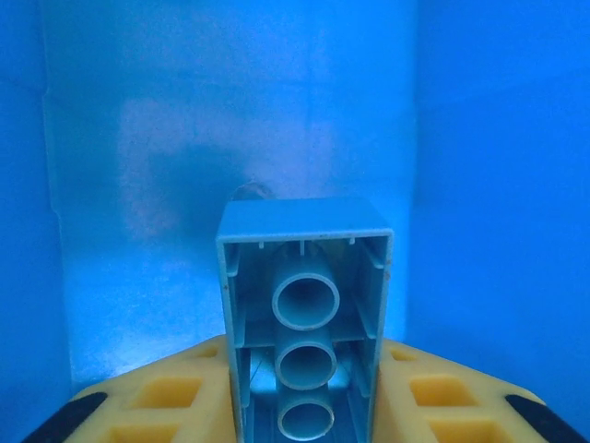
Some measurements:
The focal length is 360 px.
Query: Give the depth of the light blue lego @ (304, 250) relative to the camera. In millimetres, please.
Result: 75
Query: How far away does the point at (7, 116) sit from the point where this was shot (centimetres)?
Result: 8.9
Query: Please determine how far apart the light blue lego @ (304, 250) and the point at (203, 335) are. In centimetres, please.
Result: 7.5
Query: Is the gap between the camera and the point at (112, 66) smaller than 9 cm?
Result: Nope.
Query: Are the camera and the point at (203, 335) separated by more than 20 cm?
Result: Nope.
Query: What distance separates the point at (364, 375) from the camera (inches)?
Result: 3.3
